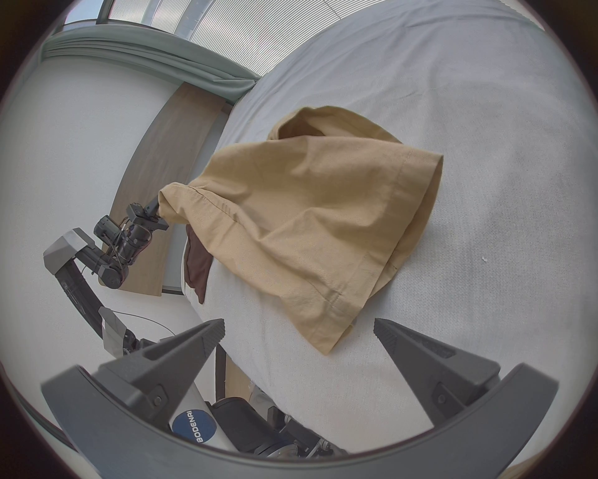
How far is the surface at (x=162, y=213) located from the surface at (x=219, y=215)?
149 millimeters
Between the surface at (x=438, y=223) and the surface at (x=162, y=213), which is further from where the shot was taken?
the surface at (x=162, y=213)
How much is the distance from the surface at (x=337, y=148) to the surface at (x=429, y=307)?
149 millimeters
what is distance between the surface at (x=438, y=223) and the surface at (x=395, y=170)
68 millimeters
